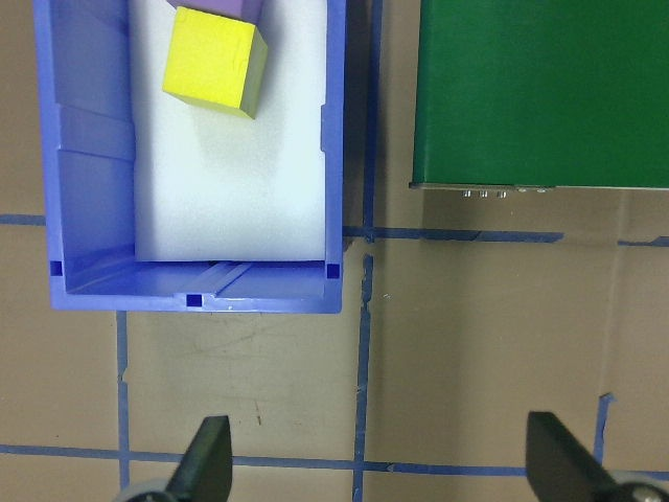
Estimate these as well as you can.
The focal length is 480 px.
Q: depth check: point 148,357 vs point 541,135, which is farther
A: point 148,357
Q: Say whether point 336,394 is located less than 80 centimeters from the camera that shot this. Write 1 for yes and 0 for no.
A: 1
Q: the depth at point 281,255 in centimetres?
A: 42.1 centimeters
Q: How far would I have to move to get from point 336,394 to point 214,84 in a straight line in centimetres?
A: 30.6 centimeters
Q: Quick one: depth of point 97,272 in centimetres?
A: 37.2 centimeters
